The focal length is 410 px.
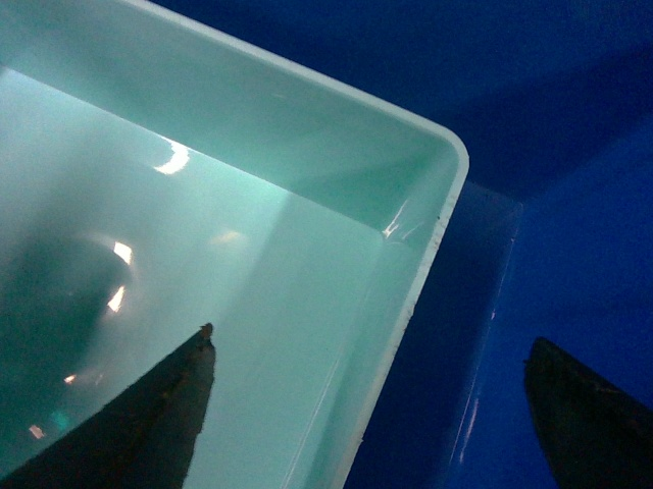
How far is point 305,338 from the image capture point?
0.709 ft

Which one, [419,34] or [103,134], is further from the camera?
[103,134]

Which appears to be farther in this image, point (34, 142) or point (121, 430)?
point (34, 142)

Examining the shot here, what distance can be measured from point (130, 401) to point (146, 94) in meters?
0.174

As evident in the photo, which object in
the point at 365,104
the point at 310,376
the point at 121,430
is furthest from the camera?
the point at 310,376

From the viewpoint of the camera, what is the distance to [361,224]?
23.1cm

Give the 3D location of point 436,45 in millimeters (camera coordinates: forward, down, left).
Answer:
(171, -87, -44)

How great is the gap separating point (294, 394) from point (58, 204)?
0.170 metres

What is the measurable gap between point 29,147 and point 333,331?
206 mm

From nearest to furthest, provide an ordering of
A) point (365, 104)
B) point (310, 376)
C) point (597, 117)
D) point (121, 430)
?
1. point (121, 430)
2. point (365, 104)
3. point (597, 117)
4. point (310, 376)

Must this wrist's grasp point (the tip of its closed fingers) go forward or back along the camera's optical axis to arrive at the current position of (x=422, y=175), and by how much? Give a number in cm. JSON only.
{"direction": "forward", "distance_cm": 5.9}

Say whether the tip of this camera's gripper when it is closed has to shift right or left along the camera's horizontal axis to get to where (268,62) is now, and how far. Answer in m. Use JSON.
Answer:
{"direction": "left", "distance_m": 0.031}

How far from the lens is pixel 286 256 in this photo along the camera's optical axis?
0.227 meters

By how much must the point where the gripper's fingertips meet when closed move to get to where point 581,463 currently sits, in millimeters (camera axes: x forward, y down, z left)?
(-20, 19, -41)

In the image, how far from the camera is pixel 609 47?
146 mm

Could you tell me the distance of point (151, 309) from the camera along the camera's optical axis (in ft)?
0.717

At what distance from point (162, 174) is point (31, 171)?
2.97 inches

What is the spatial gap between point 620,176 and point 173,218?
216mm

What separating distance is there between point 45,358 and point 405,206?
199mm

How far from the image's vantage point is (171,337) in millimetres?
216

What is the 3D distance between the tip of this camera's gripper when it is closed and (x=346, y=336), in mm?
118

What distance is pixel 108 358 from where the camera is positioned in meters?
0.212

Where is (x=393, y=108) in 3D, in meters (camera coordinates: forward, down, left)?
(0.142, -0.050, -0.021)

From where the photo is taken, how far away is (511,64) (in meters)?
0.166

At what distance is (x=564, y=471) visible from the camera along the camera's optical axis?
0.086 metres

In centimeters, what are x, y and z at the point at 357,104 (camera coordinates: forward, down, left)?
(14.2, -5.2, -0.9)

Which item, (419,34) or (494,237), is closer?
(419,34)
